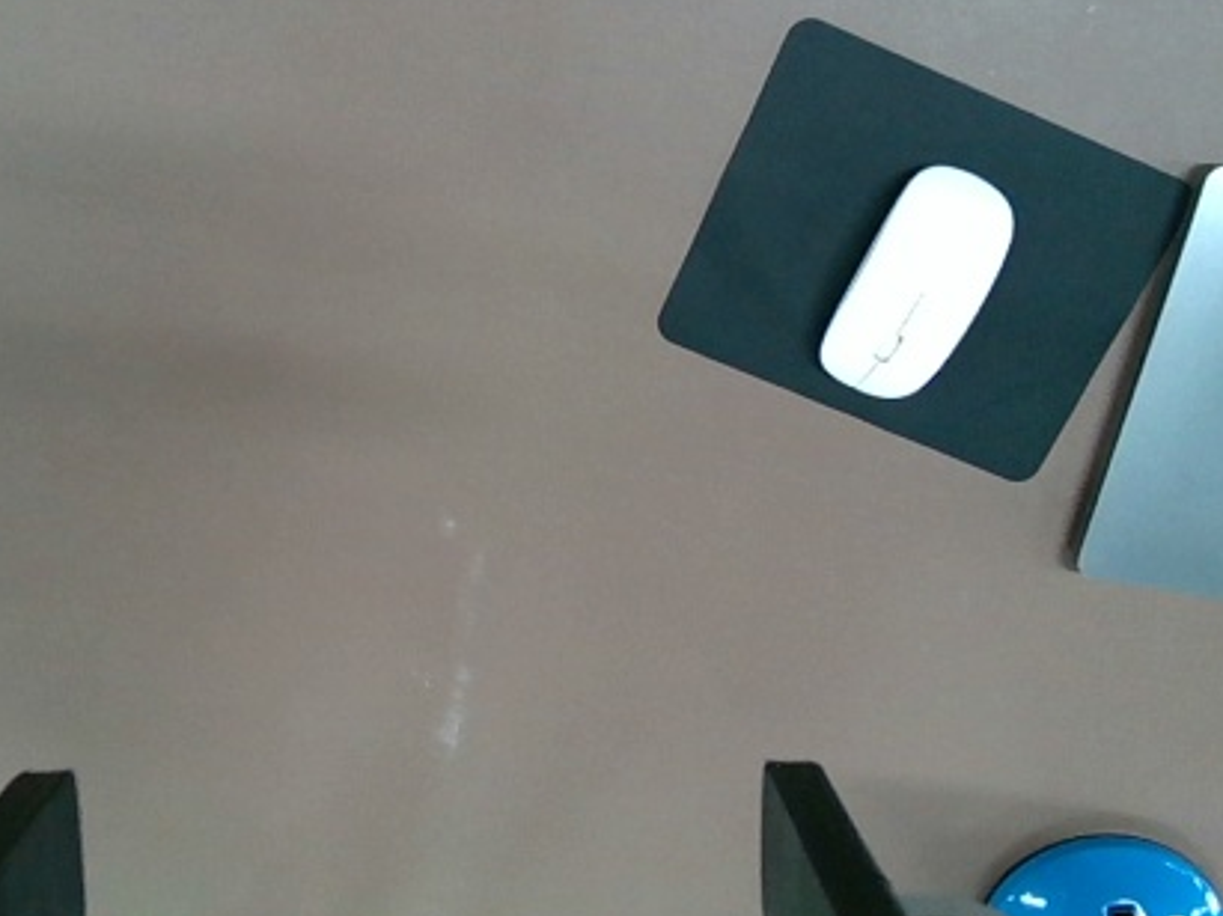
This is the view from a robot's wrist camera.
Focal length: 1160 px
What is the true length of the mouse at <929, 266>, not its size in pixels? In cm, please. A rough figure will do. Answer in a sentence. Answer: Based on the photo, the length of the mouse at <929, 266> is estimated at 11cm.
